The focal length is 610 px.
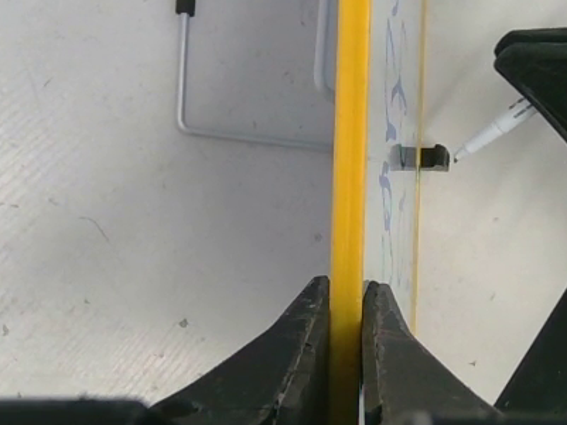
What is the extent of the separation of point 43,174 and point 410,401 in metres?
0.286

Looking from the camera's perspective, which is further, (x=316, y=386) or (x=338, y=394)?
(x=338, y=394)

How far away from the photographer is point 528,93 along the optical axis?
258 mm

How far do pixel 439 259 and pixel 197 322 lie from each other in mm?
171

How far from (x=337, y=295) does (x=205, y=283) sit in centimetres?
24.3

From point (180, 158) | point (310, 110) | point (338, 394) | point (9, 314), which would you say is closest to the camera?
point (338, 394)

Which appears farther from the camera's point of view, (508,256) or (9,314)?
(508,256)

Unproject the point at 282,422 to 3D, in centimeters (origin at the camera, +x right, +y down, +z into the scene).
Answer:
(0.0, 2.4, 6.9)

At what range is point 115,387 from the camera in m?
0.336

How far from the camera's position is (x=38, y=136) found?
0.323 meters

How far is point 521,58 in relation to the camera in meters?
0.251

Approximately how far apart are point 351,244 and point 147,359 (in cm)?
25.2

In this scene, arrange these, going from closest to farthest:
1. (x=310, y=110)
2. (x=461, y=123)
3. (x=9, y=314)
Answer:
(x=9, y=314)
(x=310, y=110)
(x=461, y=123)

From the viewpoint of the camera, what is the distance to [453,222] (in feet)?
1.381

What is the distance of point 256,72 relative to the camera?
36.6cm

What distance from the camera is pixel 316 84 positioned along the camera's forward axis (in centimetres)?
35.7

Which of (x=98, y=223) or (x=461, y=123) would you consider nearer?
(x=98, y=223)

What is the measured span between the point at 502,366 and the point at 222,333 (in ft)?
0.717

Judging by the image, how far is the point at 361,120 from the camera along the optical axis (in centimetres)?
11.7

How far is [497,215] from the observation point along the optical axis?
0.436 metres

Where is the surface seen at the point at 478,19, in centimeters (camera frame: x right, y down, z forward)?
(14.1, -14.0, 43.0)

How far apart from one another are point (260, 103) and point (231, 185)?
0.052 m

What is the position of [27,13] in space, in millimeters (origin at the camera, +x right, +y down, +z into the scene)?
(-124, -98, 322)
